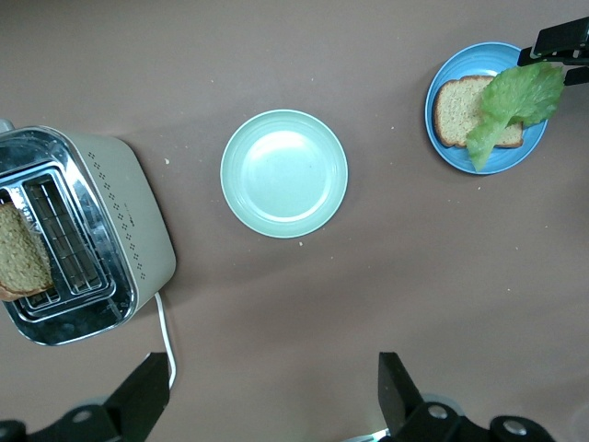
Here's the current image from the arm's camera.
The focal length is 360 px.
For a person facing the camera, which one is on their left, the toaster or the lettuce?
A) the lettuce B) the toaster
A) the lettuce
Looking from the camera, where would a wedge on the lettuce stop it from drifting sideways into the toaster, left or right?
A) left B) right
A) left
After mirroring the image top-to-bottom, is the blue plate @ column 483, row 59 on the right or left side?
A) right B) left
A) right
